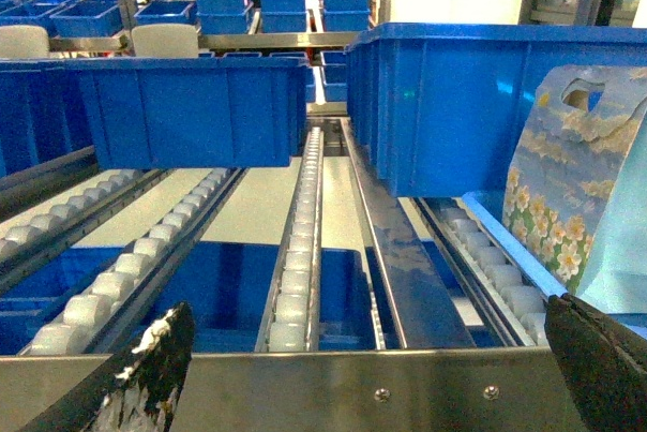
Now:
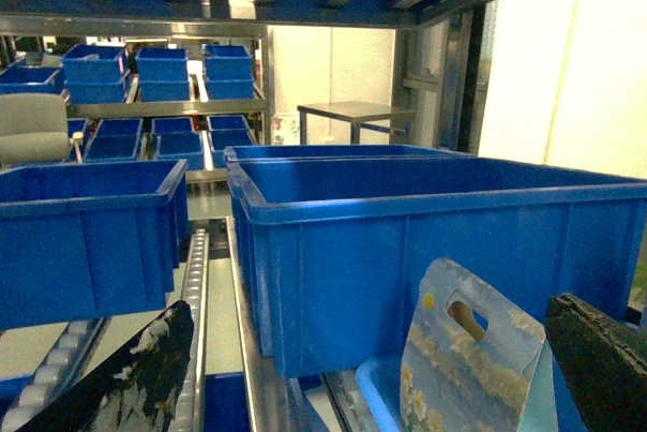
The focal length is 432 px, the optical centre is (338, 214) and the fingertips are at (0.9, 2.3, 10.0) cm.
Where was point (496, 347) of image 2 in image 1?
[609, 103]
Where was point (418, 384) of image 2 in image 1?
[524, 180]
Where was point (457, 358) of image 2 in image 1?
[568, 134]
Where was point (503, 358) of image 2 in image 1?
[615, 109]
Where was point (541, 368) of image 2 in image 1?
out of view
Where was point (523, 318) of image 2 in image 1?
[642, 70]
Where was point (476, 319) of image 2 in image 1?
[590, 100]
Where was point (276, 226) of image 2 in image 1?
[403, 42]
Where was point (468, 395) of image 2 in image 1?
[574, 165]
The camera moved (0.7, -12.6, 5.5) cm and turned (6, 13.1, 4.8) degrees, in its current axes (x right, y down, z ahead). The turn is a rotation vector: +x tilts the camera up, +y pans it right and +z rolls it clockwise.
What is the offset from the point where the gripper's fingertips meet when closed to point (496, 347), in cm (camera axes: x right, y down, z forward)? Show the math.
Same point in image 1: (609, 103)
Lens distortion: small
Without the rotation = (609, 103) rotated by (-6, -13.1, -4.8) degrees = (476, 143)
Shift in y = 143 − 347 = -204 px
Pixels from centre = 143 − 214 = -71 px
Depth = (focal length × move down − pixels from centre × move ahead) / shift = (432 × (-12.6) − (-71) × 5.5) / (-204) = (-5443.2 − (-390.5)) / (-204) = -5052.7 / (-204) = 24.8 cm
Right of the camera = (x − centre x) × depth / focal length = (496 − 338) × 24.8 / 432 = 9.1 cm
Down from the camera = (y − centre y) × depth / focal length = (347 − 214) × 24.8 / 432 = 7.6 cm
Offset = (right, down, depth) − fingertips = (9.1, 7.6, 24.8) − (0.9, 2.3, 10.0) = (8.2, 5.3, 14.8) cm
Between the fingers? no
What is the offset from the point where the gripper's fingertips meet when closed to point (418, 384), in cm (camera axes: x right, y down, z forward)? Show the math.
Same point in image 1: (524, 180)
Lens distortion: small
Without the rotation = (524, 180) rotated by (-6, -13.1, -4.8) degrees = (414, 216)
Shift in y = 216 − 384 = -168 px
Pixels from centre = 216 − 214 = 2 px
Depth = (focal length × move down − pixels from centre × move ahead) / shift = (432 × (-12.6) − 2 × 5.5) / (-168) = (-5443.2 − 11) / (-168) = -5454.2 / (-168) = 32.5 cm
Right of the camera ≈ 6.0 cm
Down from the camera ≈ 12.9 cm
Offset = (right, down, depth) − fingertips = (6.0, 12.9, 32.5) − (0.9, 2.3, 10.0) = (5.1, 10.6, 22.5) cm
Between the fingers? no
